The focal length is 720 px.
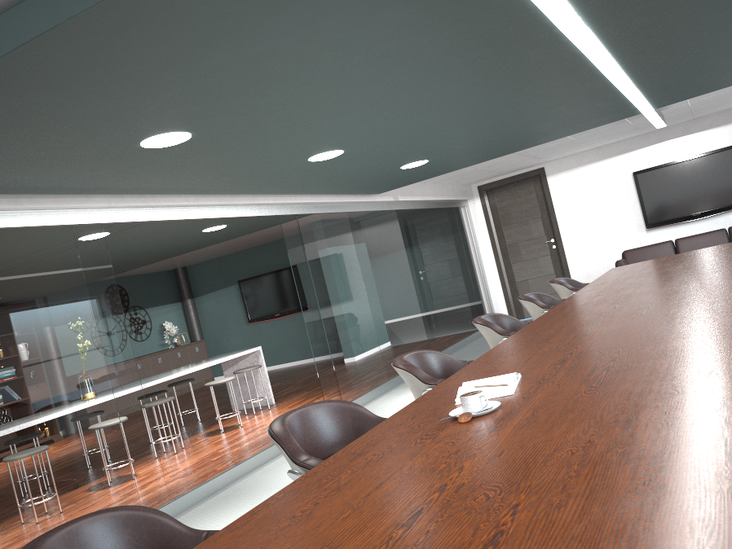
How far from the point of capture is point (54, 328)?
4.01 meters

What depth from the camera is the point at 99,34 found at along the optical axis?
2.15 m

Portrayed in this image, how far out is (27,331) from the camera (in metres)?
3.86

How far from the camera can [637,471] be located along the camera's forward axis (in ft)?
4.04

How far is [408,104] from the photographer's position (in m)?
4.03

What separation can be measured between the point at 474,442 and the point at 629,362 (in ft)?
2.47

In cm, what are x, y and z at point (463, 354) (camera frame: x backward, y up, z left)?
(-873, -97, -118)

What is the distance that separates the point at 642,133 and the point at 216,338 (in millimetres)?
8112

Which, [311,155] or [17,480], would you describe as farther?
[311,155]

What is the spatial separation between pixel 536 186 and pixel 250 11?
891 cm

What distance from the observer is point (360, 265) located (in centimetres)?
744

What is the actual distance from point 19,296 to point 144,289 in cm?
919

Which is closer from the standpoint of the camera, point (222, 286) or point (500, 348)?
point (500, 348)

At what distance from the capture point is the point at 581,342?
2794 millimetres

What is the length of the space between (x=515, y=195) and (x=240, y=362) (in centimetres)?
487

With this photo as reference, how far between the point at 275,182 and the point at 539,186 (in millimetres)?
6094

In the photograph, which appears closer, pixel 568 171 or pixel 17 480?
pixel 17 480

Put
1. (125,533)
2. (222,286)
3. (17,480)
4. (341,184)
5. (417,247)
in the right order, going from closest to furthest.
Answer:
1. (125,533)
2. (17,480)
3. (341,184)
4. (417,247)
5. (222,286)

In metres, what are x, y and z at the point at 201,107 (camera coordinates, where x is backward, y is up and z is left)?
(-3.13, 0.72, 0.71)

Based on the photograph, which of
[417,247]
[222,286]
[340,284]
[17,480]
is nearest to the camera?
[17,480]

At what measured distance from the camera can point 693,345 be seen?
2.20 metres

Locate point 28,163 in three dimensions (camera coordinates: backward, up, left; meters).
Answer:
(-3.32, 0.51, 1.55)

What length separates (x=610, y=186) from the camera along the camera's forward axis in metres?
10.2
